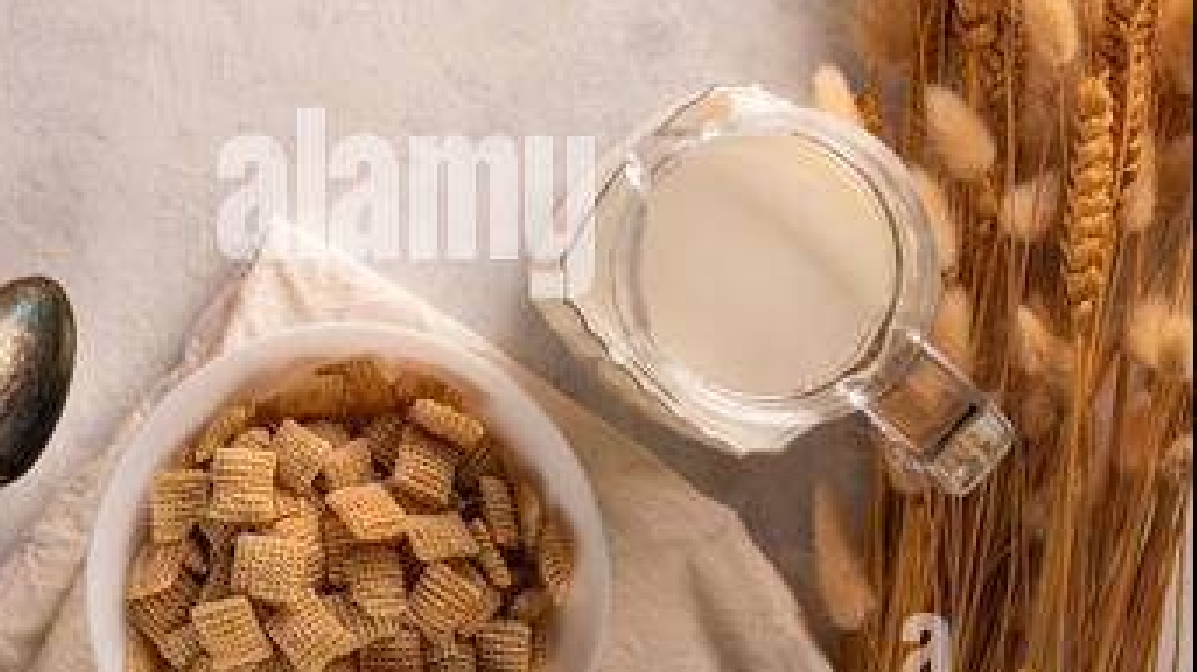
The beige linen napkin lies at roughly eighty-seven centimetres from the camera.
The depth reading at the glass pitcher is seventy-nine centimetres.
